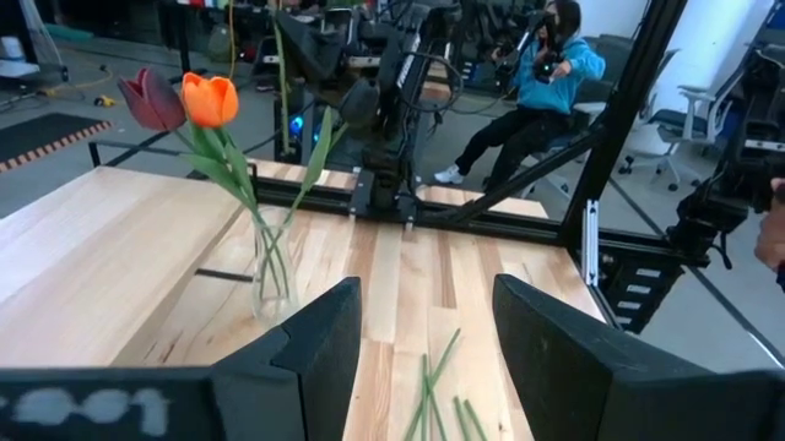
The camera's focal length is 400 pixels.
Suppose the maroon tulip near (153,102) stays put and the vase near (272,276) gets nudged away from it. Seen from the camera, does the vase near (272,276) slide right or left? right
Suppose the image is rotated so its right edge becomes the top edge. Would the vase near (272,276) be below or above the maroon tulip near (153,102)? above
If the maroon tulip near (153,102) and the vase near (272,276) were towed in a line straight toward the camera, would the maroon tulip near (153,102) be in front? yes
